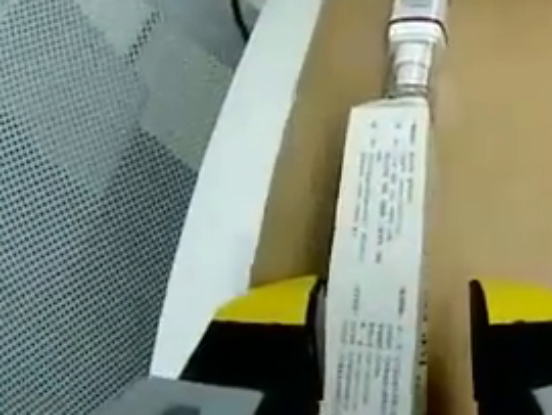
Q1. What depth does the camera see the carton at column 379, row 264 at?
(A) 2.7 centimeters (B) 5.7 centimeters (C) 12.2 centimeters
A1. (C)

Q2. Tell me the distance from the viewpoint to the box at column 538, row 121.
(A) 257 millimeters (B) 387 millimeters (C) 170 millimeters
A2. (C)

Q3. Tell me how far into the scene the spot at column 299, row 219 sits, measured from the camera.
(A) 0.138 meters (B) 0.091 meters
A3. (A)

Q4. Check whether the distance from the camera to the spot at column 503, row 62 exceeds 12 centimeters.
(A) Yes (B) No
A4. (A)

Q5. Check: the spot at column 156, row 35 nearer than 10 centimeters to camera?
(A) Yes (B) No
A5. (B)

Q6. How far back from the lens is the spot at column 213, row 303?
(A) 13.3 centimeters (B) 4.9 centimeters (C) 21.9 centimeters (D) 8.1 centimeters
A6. (C)

